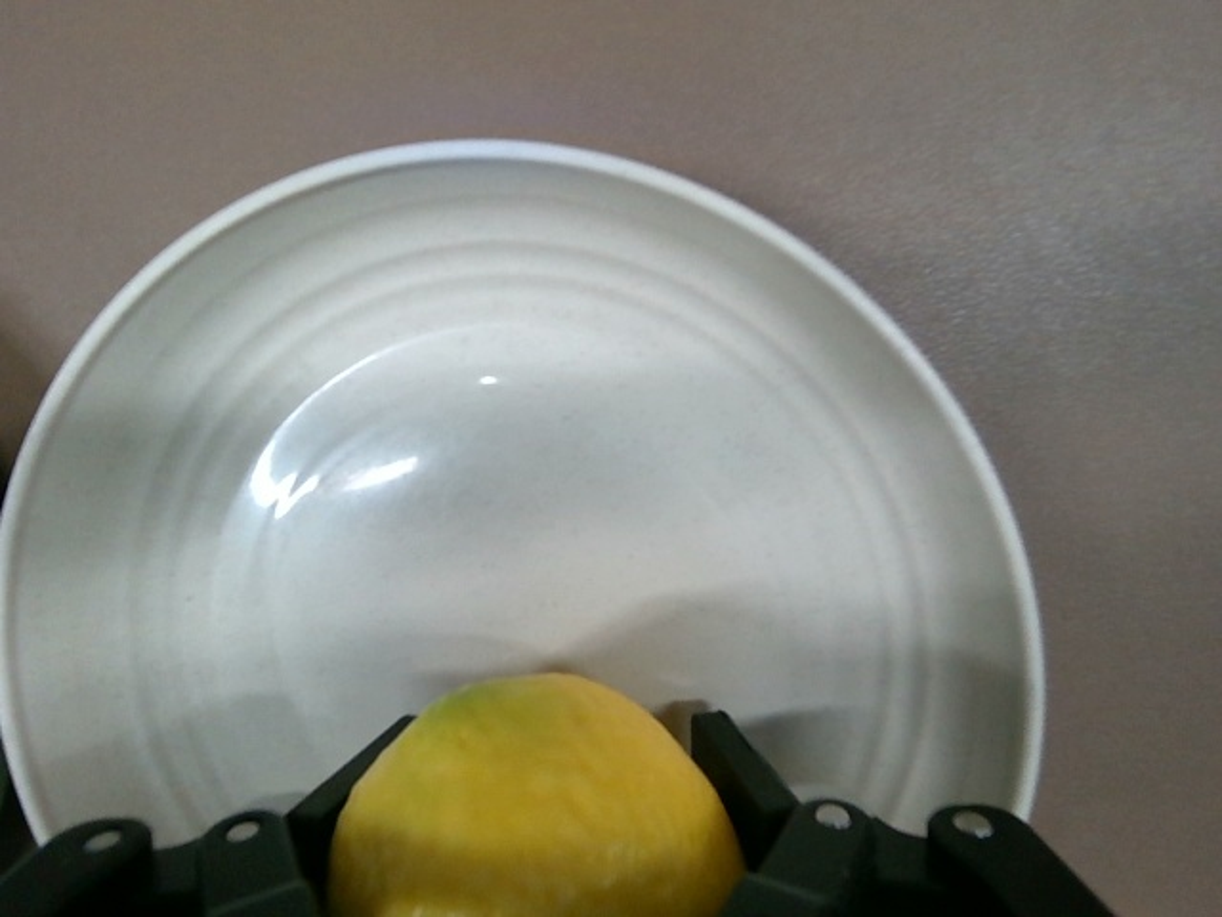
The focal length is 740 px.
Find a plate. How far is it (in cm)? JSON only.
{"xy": [447, 415], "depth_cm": 15.8}
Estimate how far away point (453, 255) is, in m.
0.14
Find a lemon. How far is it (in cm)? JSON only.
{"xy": [537, 797], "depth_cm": 10.2}
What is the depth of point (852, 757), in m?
0.15
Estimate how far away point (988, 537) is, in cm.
14.0
